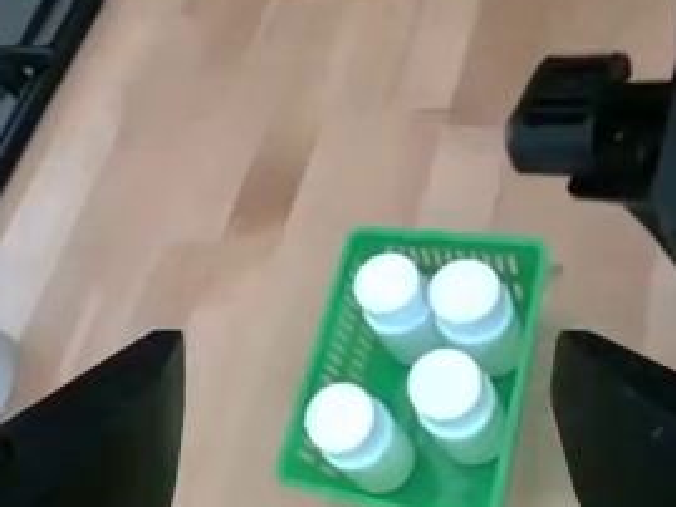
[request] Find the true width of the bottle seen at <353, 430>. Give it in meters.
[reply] 0.037 m
